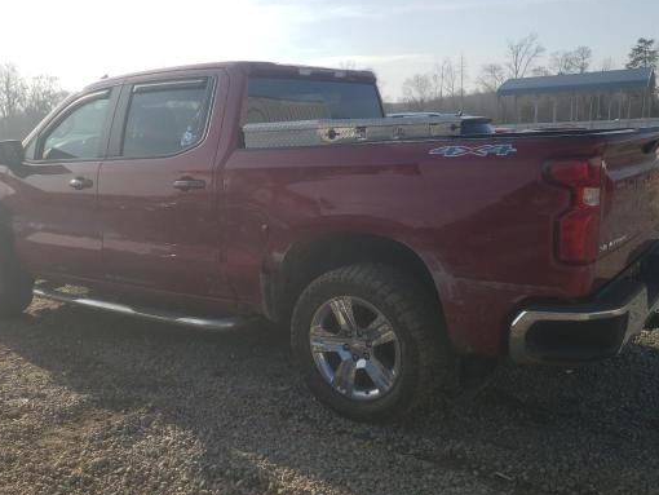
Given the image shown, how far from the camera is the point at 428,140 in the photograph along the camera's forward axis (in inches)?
128

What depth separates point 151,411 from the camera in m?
3.88

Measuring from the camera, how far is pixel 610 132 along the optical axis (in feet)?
10.3

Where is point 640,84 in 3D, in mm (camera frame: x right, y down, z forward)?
(18952, -9927, 41369)

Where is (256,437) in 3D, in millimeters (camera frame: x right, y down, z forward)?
(-393, 1022, 3542)

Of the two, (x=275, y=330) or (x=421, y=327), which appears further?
(x=275, y=330)

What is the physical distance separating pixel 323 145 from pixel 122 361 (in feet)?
7.63

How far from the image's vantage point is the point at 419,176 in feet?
10.6

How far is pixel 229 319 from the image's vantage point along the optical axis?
13.7ft

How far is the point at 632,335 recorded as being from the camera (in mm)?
3183

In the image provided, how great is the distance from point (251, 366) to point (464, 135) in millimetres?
2214

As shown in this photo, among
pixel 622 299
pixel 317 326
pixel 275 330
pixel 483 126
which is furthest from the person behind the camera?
pixel 275 330

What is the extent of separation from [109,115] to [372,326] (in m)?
2.63

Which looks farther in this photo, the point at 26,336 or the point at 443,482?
the point at 26,336

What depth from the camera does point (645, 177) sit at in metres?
3.61

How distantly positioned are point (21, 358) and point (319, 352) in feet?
8.26

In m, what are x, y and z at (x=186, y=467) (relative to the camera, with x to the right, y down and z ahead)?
(-0.71, 1.08, 3.24)

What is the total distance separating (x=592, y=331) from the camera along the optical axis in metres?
3.00

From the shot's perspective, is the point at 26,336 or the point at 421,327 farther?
the point at 26,336

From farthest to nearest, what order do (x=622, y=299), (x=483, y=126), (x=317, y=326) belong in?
(x=483, y=126) → (x=317, y=326) → (x=622, y=299)

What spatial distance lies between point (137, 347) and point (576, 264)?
135 inches

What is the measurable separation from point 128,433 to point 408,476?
1.56 m

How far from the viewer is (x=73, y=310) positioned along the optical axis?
629 centimetres
